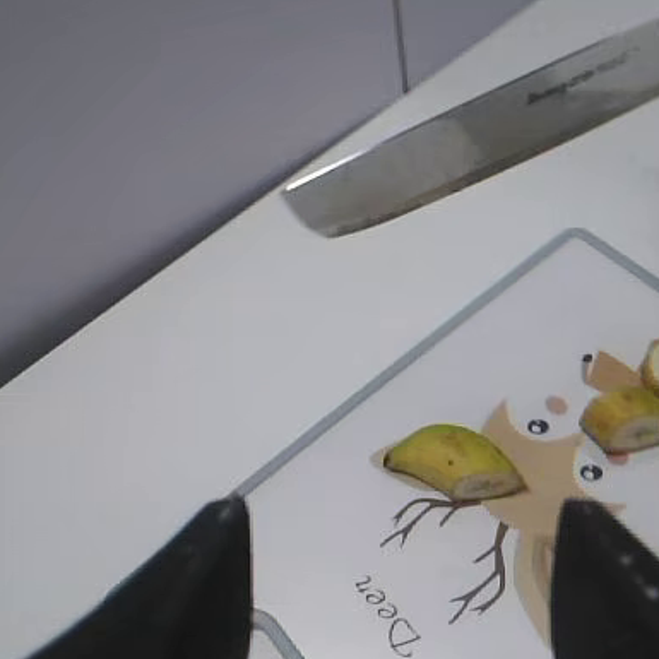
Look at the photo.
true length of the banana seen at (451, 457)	6.6cm
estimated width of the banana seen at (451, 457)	3.6cm
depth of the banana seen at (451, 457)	44.4cm
